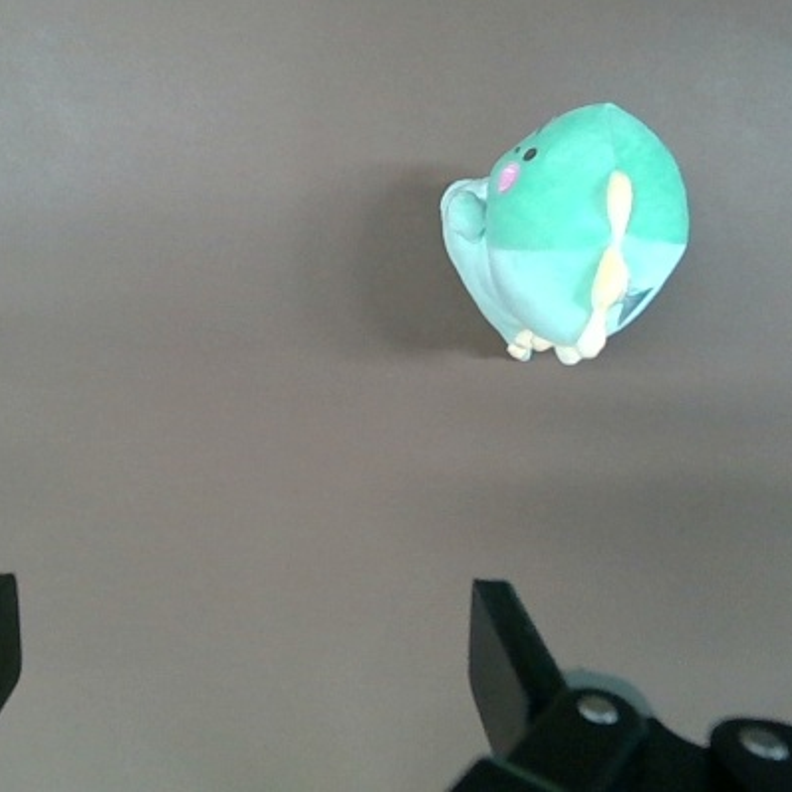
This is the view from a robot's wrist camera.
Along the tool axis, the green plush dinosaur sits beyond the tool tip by 23.5 cm.
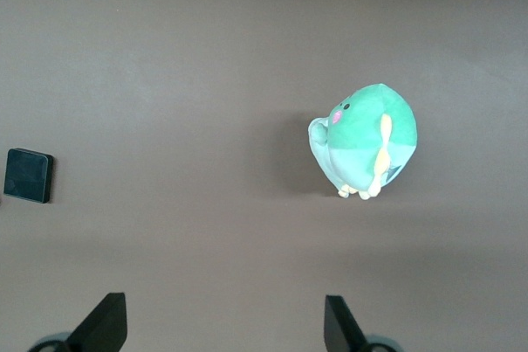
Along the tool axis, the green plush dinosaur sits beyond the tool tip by 22.9 cm.
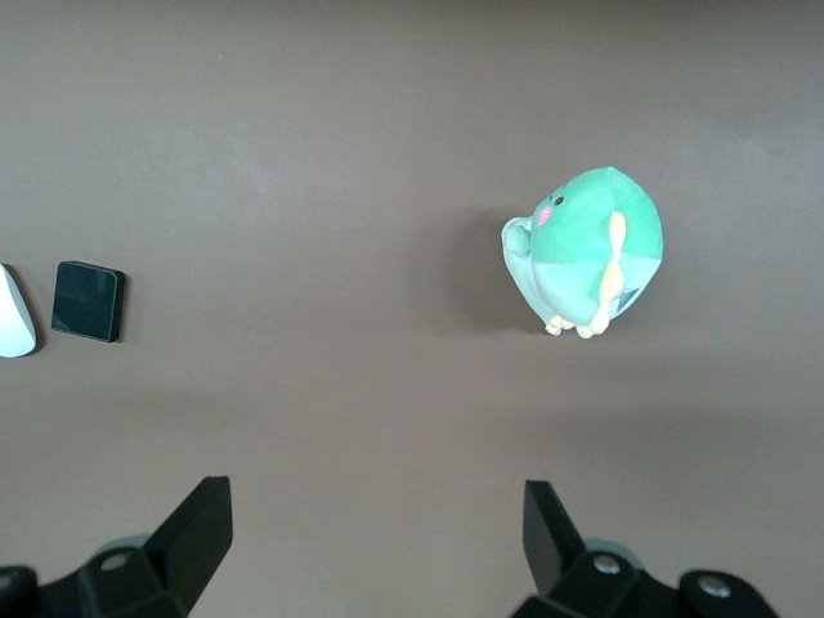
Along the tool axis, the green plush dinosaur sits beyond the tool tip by 23.0 cm.
